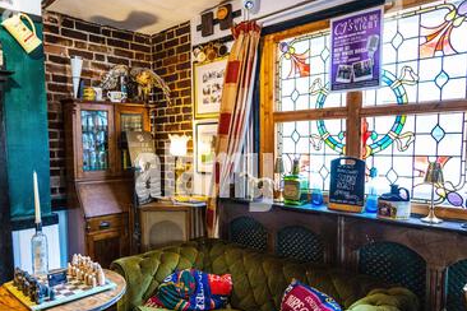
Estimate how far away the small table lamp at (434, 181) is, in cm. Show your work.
Opposite edges: (434, 160), (431, 223)
Real size ≈ 33.3 cm
Apparent size = sqrt((434 - 431)^2 + (223 - 160)^2) = 63 px
Focal length ≈ 380 px
Depth = focal length * real size / apparent size = 380 * 33.3 / 63 = 200.9 cm
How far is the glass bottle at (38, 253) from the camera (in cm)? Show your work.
Opposite edges: (38, 222), (40, 277)
Real size ≈ 29.1 cm
Apparent size = sqrt((40 - 38)^2 + (277 - 222)^2) = 55 px
Depth = focal length * real size / apparent size = 380 * 29.1 / 55 = 201.1 cm
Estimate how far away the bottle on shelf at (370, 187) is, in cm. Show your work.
Opposite edges: (373, 166), (370, 213)
Real size ≈ 29.3 cm
Apparent size = sqrt((373 - 370)^2 + (213 - 166)^2) = 47 px
Depth = focal length * real size / apparent size = 380 * 29.3 / 47 = 236.9 cm
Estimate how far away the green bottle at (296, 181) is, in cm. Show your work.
Opposite edges: (297, 157), (295, 205)
Real size ≈ 34.1 cm
Apparent size = sqrt((297 - 295)^2 + (205 - 157)^2) = 48 px
Depth = focal length * real size / apparent size = 380 * 34.1 / 48 = 270.0 cm
